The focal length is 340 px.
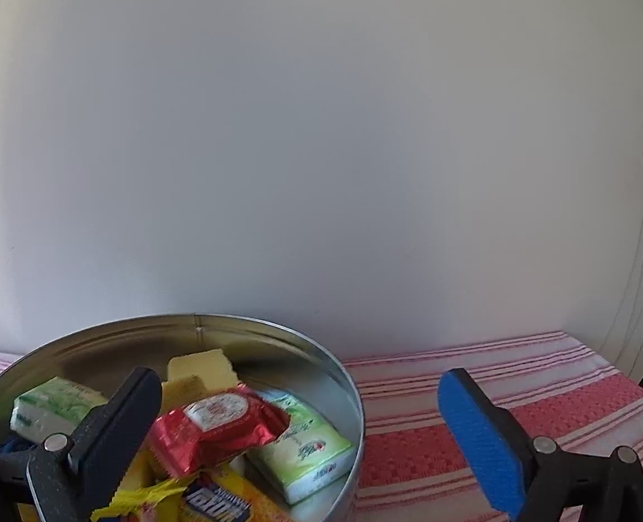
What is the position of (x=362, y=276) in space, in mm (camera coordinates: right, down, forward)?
(37, 13, 303)

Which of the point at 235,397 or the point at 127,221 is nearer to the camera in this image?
the point at 235,397

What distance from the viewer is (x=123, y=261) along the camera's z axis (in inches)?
10.86

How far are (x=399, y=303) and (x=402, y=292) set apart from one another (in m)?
0.011

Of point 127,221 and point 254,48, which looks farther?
point 127,221

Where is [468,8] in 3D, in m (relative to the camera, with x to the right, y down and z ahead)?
(0.140, -0.235, 0.231)

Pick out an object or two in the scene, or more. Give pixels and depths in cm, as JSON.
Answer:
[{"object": "pale green tissue pack", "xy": [312, 451], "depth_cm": 14.7}, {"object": "red foil packet", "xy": [217, 421], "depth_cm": 13.3}]

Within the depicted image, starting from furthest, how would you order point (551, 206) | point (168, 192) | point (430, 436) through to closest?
1. point (551, 206)
2. point (168, 192)
3. point (430, 436)

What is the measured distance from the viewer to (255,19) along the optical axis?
22.2cm

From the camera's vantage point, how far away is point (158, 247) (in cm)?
27.6

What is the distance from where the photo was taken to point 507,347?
319 millimetres

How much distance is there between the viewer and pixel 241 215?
0.275 metres

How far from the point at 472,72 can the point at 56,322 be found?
477 millimetres

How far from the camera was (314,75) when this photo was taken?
9.55 inches

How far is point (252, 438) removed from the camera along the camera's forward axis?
0.137 meters

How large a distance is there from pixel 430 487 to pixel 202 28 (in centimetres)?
35.9

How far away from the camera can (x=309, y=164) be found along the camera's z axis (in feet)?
0.875

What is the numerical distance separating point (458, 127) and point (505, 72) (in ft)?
0.275
